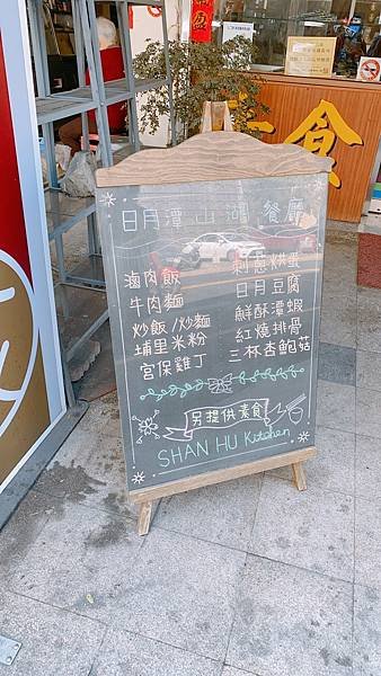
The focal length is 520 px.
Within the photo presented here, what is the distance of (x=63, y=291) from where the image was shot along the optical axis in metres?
3.38

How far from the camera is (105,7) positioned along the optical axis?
20.9 feet

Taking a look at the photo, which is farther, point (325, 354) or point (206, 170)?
point (325, 354)

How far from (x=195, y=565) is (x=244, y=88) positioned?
3961 millimetres

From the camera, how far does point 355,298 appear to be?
12.6ft

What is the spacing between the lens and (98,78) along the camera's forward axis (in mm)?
2533

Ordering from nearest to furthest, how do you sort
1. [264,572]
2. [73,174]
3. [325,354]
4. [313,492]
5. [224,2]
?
[264,572]
[313,492]
[73,174]
[325,354]
[224,2]

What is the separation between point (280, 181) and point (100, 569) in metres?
1.50

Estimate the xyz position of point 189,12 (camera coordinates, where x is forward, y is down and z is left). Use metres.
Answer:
(5.58, -3.48, 0.01)

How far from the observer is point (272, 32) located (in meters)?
5.34

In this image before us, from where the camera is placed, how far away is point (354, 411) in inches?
107

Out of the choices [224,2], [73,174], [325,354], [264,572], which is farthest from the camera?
[224,2]

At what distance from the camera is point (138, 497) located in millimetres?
1914

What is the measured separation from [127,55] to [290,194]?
180 centimetres

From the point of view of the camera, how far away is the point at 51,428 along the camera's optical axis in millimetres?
2467

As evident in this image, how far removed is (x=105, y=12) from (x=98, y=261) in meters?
4.38

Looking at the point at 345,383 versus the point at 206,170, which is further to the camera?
the point at 345,383

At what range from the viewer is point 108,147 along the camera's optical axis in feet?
8.89

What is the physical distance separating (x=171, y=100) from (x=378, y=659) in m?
3.48

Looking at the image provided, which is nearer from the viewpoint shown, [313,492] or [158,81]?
[313,492]

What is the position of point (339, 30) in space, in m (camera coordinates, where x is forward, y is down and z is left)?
(5.27, -3.10, -1.51)

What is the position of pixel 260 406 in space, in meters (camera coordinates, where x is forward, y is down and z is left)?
(1.98, 0.26, -0.27)

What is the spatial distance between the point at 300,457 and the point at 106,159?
5.84ft
